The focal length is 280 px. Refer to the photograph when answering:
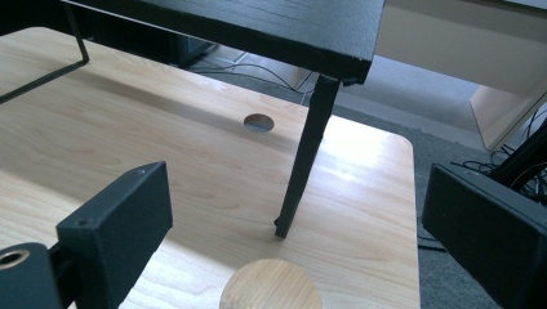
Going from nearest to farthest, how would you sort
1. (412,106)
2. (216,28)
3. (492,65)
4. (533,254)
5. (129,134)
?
(533,254) < (216,28) < (129,134) < (492,65) < (412,106)

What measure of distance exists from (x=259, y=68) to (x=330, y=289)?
1.754m

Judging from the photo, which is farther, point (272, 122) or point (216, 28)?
point (272, 122)

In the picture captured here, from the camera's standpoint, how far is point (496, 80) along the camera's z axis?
1263 mm

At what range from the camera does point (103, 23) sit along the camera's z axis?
136.0 centimetres

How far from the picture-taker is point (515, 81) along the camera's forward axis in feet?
4.060

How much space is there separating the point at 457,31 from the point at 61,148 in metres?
1.464

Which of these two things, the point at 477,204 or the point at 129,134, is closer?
the point at 477,204

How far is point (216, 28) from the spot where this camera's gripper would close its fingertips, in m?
0.103

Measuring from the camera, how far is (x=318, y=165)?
0.374m

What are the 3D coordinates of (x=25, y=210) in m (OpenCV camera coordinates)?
(-0.243, 0.055, 0.273)

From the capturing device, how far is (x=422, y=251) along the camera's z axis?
3.301 feet

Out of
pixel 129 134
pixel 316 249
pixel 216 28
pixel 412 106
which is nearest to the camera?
pixel 216 28

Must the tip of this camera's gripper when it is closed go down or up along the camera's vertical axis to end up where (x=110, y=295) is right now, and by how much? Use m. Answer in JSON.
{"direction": "down", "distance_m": 0.024}

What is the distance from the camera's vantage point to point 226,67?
1818 mm

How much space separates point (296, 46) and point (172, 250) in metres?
0.214

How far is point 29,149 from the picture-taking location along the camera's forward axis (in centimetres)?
32.7

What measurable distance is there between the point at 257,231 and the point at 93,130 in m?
0.255

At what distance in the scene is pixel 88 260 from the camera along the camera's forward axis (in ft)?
0.191

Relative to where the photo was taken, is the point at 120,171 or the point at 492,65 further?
the point at 492,65

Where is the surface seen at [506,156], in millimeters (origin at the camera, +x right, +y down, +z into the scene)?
(1223, 9, 1462)

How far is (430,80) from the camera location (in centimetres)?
203.4

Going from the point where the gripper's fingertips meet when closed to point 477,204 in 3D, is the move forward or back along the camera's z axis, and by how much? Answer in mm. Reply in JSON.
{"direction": "back", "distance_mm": 41}

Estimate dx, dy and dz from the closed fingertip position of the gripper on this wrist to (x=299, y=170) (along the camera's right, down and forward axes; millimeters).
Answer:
(11, 5, 99)

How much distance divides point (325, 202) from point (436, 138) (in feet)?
4.717

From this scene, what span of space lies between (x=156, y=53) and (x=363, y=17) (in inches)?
61.93

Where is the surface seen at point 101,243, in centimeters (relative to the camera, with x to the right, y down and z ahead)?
(-3.6, 1.9, 5.8)
